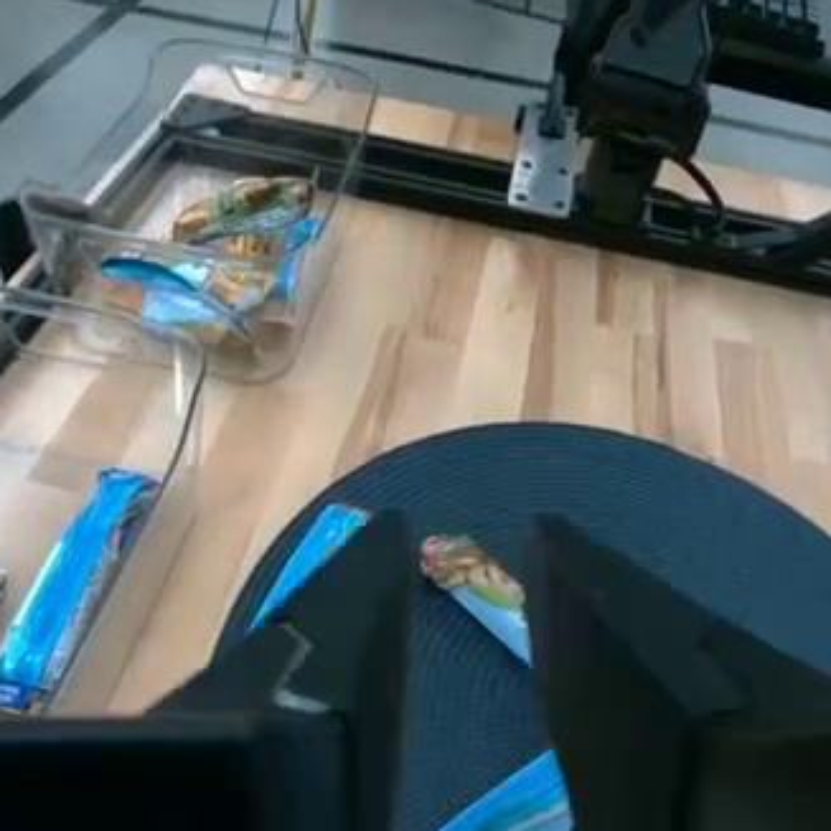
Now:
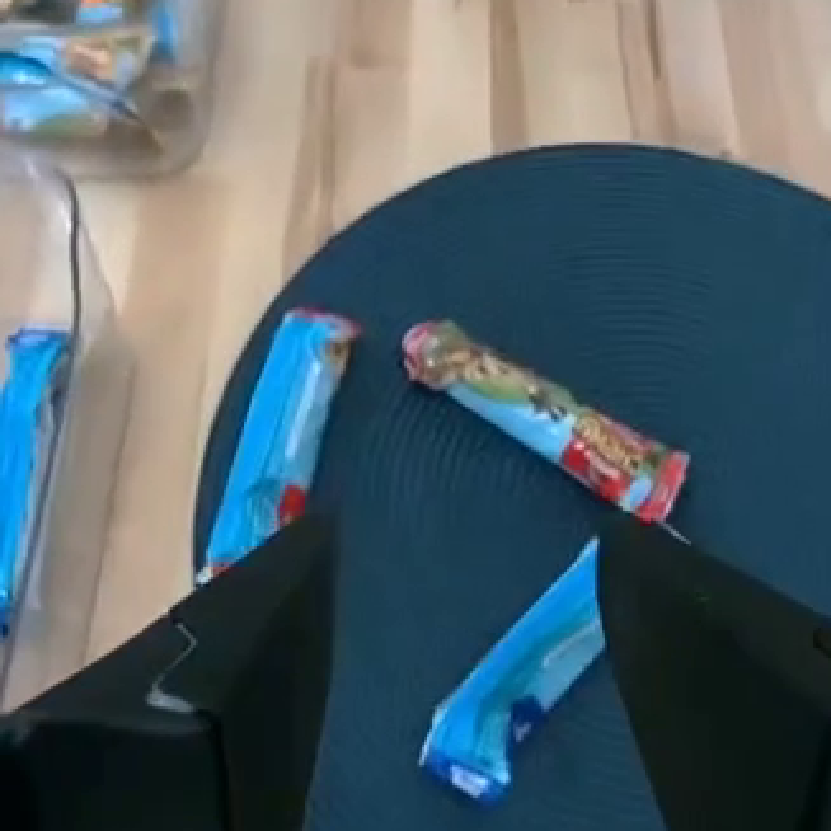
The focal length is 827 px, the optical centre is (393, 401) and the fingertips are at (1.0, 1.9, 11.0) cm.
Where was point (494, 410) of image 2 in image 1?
[489, 613]
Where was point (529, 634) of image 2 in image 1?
[491, 807]
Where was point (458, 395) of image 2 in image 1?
[460, 596]
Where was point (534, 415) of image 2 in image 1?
[521, 621]
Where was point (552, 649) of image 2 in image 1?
[511, 826]
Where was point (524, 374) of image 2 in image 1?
[518, 586]
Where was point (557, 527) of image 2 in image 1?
[526, 725]
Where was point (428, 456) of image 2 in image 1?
[427, 644]
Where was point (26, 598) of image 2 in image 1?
[60, 682]
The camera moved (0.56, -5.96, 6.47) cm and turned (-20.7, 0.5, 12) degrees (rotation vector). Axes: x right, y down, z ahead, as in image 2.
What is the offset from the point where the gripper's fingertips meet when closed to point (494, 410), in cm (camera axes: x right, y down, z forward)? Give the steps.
Same point in image 1: (489, 613)
Lens distortion: small
Corrected for the turn = (489, 613) rotated by (20.7, -0.5, -12) degrees = (490, 288)
Shift in y = 288 - 410 = -122 px
Pixels from centre = 288 - 401 = -113 px
Depth = (focal length × move down - pixels from centre × move ahead) / shift = (827 × (-5.96) - (-113) × 6.47) / (-122) = (-4928.92 - (-731.11)) / (-122) = -4197.81 / (-122) = 34.4 cm
Right of the camera = (x - centre x) × depth / focal length = (494 - 393) × 34.4 / 827 = 4.2 cm
Down from the camera = (y - centre y) × depth / focal length = (410 - 401) × 34.4 / 827 = 0.4 cm
Offset = (right, down, depth) - fingertips = (4.2, 0.4, 34.4) - (1.0, 1.9, 11.0) = (3.2, -1.5, 23.4) cm
Is that point where the fingertips would close? no
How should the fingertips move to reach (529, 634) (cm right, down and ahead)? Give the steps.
Same point in image 1: (491, 807)
Lens distortion: small
Corrected for the turn = (491, 807) rotated by (20.7, -0.5, -12) degrees = (520, 457)
Shift in y = 457 - 634 = -177 px
Pixels from centre = 457 - 401 = 56 px
Depth = (focal length × move down - pixels from centre × move ahead) / shift = (827 × (-5.96) - 56 × 6.47) / (-177) = (-4928.92 - 362.32) / (-177) = -5291.24 / (-177) = 29.9 cm
Right of the camera = (x - centre x) × depth / focal length = (529 - 393) × 29.9 / 827 = 4.9 cm
Down from the camera = (y - centre y) × depth / focal length = (634 - 401) × 29.9 / 827 = 8.4 cm
Offset = (right, down, depth) - fingertips = (4.9, 8.4, 29.9) - (1.0, 1.9, 11.0) = (3.9, 6.5, 18.9) cm
Is that point where the fingertips would close? no
